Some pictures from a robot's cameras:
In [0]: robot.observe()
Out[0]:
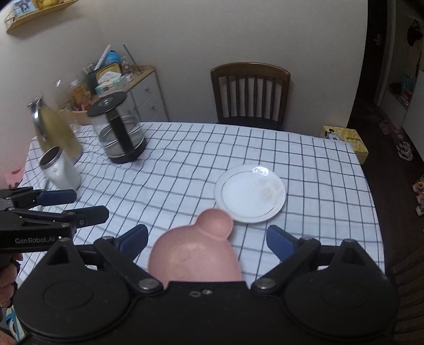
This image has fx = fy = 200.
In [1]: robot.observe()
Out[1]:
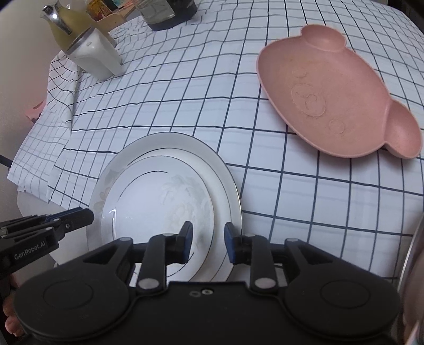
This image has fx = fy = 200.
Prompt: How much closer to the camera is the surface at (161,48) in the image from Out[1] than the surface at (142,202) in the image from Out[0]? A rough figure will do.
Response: 100 millimetres

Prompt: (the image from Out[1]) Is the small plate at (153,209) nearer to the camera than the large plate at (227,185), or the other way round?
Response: the large plate

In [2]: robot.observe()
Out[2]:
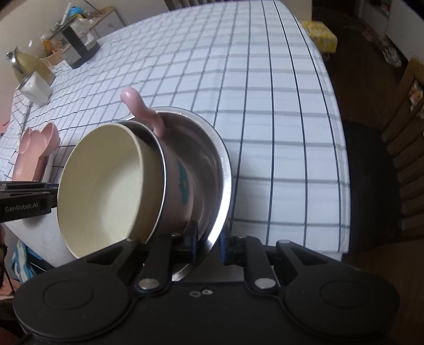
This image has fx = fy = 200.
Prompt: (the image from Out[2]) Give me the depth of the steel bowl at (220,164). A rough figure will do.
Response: roughly 142 millimetres

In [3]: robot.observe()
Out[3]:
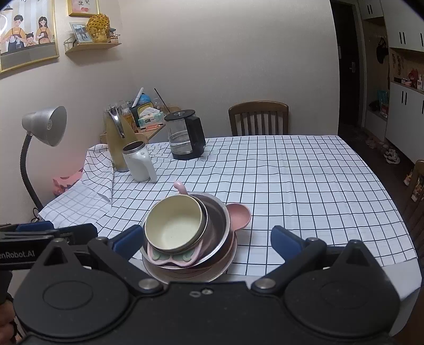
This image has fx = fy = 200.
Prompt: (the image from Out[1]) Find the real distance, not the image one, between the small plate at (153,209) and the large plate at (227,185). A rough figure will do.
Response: roughly 82 millimetres

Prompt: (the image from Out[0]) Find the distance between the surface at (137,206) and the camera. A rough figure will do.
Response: roughly 451 millimetres

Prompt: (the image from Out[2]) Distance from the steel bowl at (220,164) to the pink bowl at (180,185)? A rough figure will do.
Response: roughly 32 millimetres

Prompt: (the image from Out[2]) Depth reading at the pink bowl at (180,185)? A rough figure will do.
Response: roughly 134 millimetres

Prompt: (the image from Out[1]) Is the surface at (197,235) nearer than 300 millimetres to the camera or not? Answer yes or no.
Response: yes

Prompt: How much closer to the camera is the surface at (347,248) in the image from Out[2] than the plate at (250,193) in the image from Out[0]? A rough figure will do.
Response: 275 millimetres

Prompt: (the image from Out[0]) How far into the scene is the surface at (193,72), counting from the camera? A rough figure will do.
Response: roughly 1105 millimetres

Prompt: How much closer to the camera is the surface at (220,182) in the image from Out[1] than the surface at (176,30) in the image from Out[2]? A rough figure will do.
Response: 234 millimetres

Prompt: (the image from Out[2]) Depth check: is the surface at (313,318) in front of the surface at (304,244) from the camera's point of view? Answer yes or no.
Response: yes

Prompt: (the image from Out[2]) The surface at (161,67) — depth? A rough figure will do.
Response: roughly 343 millimetres

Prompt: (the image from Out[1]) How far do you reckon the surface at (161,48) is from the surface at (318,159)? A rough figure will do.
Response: roughly 386 millimetres

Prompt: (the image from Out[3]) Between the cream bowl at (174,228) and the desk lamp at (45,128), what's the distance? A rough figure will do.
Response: roughly 510 millimetres

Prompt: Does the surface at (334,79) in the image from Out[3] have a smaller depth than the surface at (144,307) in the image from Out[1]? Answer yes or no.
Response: no

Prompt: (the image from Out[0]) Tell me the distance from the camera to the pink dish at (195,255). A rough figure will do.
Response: roughly 356 millimetres

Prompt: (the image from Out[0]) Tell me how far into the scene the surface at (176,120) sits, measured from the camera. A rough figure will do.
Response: roughly 1446 millimetres

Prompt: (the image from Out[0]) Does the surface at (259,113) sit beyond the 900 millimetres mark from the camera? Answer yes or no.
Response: yes

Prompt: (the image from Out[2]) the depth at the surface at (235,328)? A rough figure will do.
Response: roughly 39 millimetres

